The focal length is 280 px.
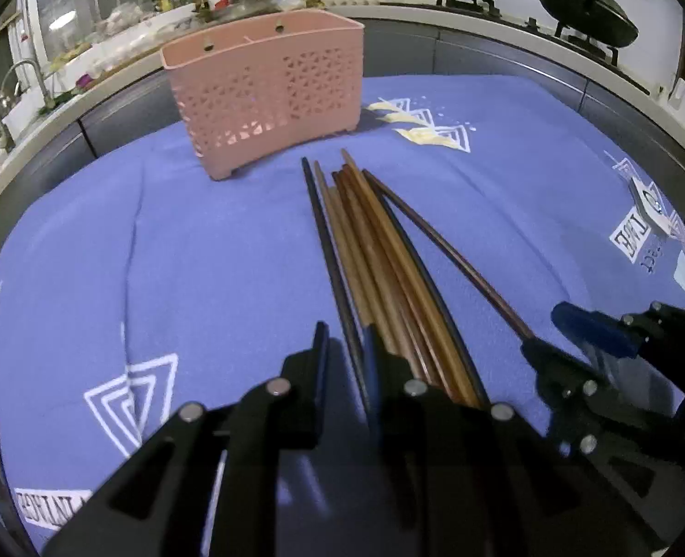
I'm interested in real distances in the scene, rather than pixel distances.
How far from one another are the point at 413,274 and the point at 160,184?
0.23 metres

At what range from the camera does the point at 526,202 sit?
0.18 metres

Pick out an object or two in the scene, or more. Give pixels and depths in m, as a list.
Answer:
- single black chopstick [329, 252]: 0.159 m
- pink perforated utensil basket [267, 91]: 0.169 m
- blue printed cloth [156, 252]: 0.164 m

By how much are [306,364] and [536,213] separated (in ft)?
0.64

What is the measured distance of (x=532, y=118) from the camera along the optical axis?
0.28m

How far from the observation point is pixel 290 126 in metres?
0.20

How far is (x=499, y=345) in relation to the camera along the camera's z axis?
0.13 meters

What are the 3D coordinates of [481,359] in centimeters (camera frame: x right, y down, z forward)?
(6.8, 4.1, 12.4)

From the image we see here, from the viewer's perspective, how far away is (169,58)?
0.15 m

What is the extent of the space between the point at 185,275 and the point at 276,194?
0.273 ft

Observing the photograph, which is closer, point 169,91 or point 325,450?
point 325,450

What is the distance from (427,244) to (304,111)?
145 mm

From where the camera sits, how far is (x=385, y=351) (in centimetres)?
9.9

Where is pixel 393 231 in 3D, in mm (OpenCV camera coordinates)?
(29, -27, 162)

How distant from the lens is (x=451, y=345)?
0.13 m

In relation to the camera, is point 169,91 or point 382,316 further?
point 169,91

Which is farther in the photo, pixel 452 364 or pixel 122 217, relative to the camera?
pixel 122 217

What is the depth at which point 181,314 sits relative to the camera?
0.14 m
